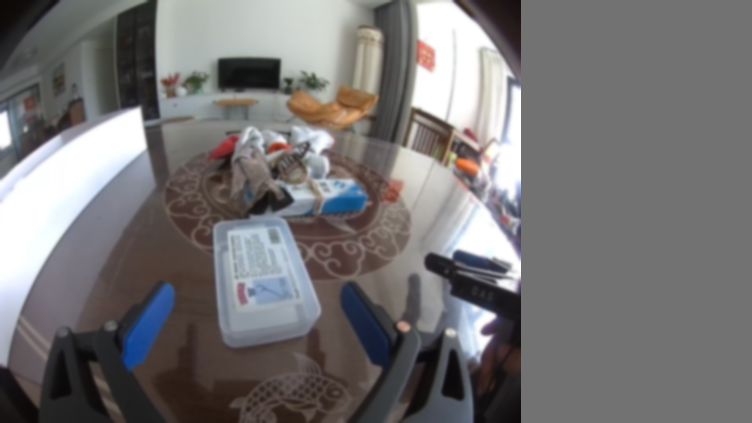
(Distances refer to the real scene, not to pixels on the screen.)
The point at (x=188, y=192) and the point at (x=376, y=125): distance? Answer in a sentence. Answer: I'd say 109.4 inches.
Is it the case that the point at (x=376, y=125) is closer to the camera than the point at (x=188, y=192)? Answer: no
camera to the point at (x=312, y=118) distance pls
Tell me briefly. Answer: Around 60.9 inches.
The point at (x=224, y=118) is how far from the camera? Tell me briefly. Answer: Maybe 97.9 inches.
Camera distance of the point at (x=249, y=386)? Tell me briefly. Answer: About 3.3 inches.
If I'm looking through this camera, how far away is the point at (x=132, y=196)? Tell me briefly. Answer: Looks like 9.5 inches.
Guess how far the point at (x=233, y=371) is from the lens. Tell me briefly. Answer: Around 3.6 inches.
